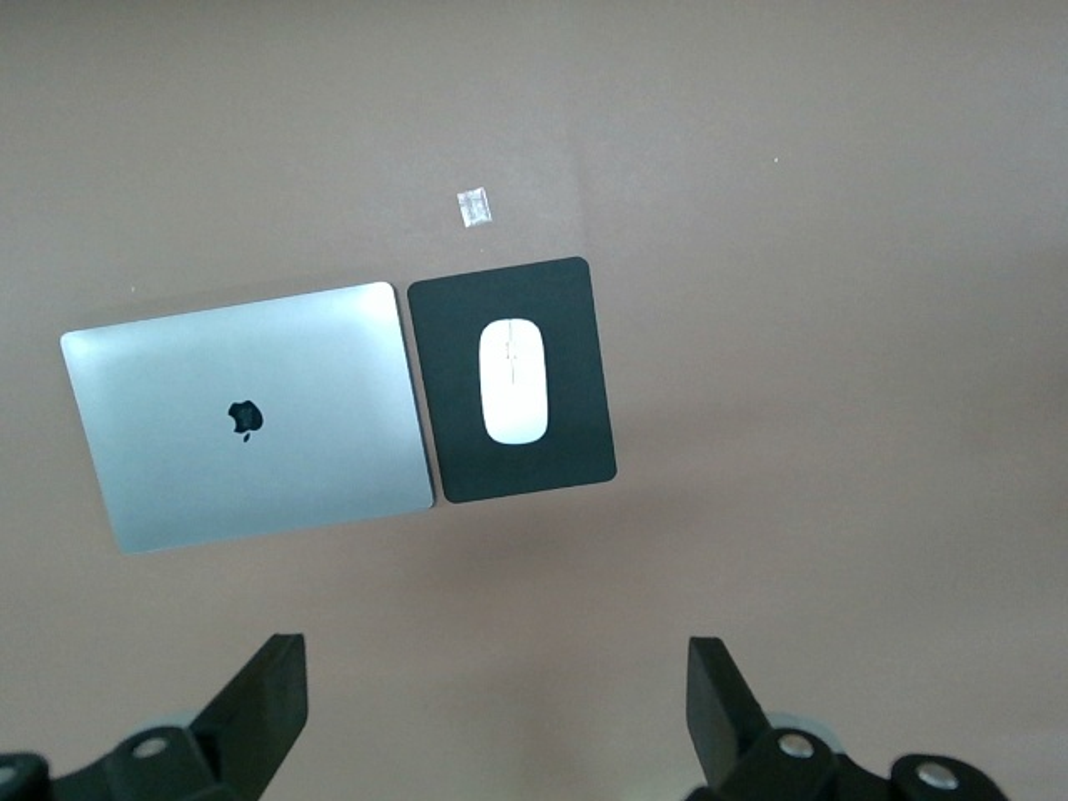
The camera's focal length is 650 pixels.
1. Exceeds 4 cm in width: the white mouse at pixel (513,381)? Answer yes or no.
Yes
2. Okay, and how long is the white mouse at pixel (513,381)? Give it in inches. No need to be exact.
Around 4 in long.
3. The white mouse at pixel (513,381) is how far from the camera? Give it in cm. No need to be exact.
Somewhere near 57 cm.
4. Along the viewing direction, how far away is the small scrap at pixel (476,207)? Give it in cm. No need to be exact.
Somewhere near 56 cm.
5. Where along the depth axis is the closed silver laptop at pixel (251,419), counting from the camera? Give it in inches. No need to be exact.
It's about 23 in away.
